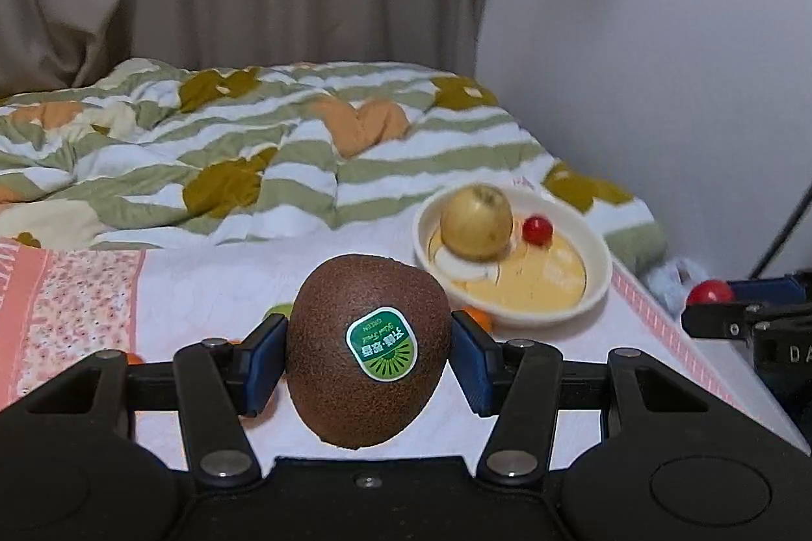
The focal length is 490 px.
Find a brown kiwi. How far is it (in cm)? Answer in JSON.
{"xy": [368, 349], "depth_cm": 12.8}
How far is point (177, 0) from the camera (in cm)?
125.4
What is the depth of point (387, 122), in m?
1.064
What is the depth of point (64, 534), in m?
0.040
